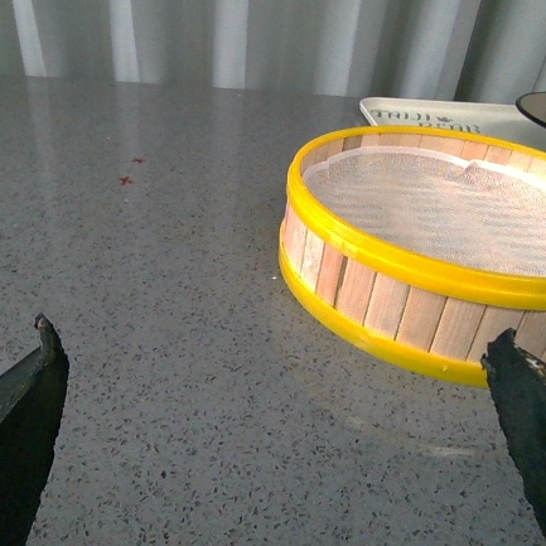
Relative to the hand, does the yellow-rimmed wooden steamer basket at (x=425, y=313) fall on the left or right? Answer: right
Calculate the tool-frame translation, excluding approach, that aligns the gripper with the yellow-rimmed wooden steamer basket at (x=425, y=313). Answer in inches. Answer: right 3.5, down 3.3
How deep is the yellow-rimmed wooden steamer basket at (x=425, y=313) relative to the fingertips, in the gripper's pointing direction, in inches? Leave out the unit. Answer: 4.9
